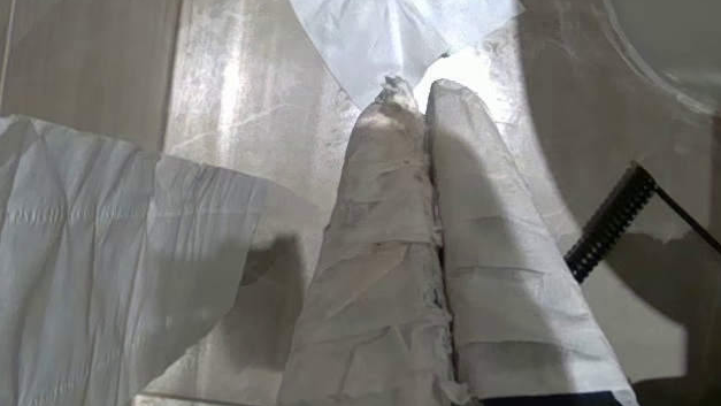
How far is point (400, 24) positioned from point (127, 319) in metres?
0.411

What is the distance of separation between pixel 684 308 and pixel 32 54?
0.548 meters

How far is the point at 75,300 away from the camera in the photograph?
0.234 m

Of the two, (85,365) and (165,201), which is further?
(165,201)

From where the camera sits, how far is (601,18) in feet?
2.134

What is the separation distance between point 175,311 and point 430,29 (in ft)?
1.194

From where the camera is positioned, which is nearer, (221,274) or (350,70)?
(221,274)

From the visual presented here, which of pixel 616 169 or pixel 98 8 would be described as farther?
pixel 616 169

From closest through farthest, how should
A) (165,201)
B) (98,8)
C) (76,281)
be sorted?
(76,281)
(165,201)
(98,8)

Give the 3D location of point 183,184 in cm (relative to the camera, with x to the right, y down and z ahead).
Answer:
(-8.0, -0.9, 33.5)

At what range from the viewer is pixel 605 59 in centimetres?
65.0

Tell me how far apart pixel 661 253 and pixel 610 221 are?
52 millimetres

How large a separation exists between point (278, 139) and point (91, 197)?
405 millimetres

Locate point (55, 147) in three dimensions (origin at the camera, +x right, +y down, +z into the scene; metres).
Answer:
(-0.083, -0.015, 0.200)

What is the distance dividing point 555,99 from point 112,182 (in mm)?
481

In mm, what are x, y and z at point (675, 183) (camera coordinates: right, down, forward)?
(274, -18, 649)

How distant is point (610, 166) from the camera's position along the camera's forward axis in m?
0.649

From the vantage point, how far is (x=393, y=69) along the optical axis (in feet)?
2.070

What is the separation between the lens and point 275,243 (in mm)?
632

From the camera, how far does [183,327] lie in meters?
0.393

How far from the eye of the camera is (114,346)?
0.280 metres

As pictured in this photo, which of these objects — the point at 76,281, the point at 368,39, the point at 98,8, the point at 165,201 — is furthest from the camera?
the point at 368,39

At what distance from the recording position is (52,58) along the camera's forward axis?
0.410 m
